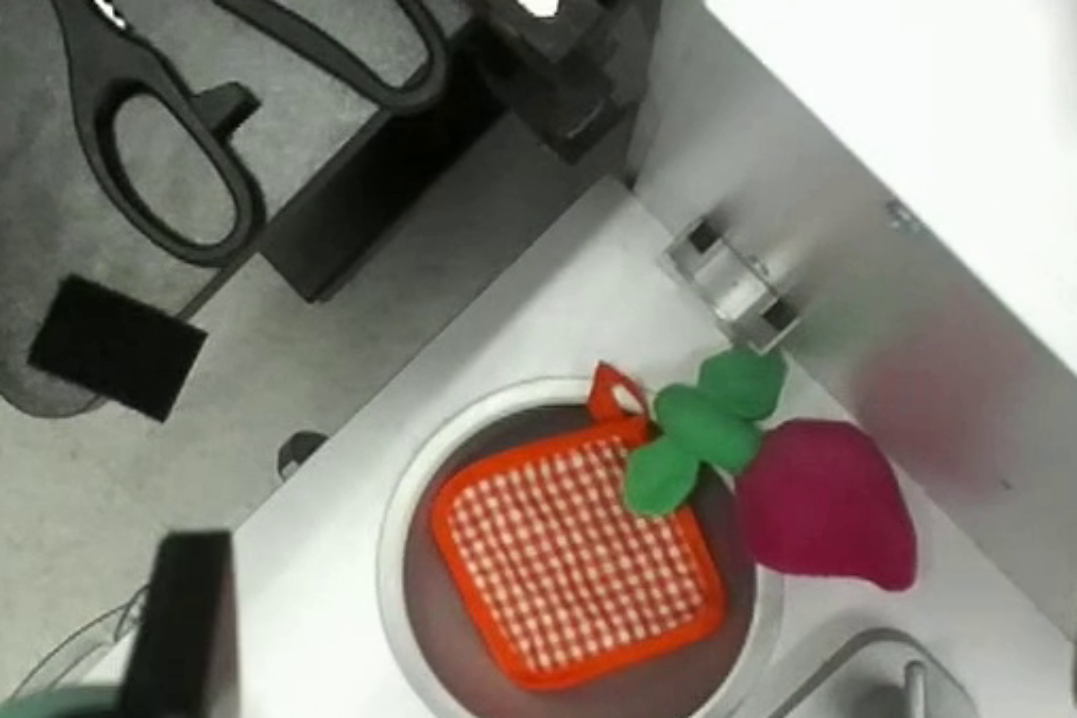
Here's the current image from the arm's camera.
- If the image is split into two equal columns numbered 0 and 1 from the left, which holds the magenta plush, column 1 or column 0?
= column 1
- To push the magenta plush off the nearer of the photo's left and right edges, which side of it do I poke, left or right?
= left
